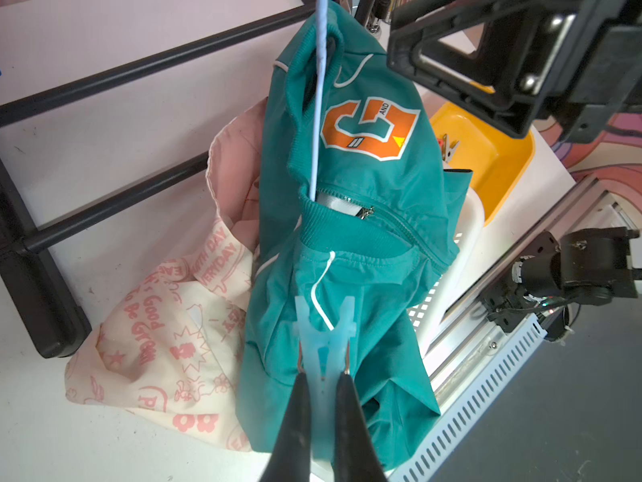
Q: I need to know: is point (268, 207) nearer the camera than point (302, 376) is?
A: No.
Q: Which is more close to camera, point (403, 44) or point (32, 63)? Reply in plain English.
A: From the camera's viewpoint, the closer of point (403, 44) and point (32, 63) is point (403, 44).
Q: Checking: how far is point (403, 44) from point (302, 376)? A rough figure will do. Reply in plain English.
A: The real-world distance between point (403, 44) and point (302, 376) is approximately 15 centimetres.
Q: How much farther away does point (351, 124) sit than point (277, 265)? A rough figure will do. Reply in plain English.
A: Subtracting the depth of point (277, 265) from that of point (351, 124) gives 8 centimetres.
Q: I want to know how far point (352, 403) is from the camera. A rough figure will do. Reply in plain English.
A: The camera depth at point (352, 403) is 8 centimetres.
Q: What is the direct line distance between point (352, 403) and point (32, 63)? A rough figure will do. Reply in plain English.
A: Measured point to point, point (352, 403) and point (32, 63) are 57 centimetres apart.
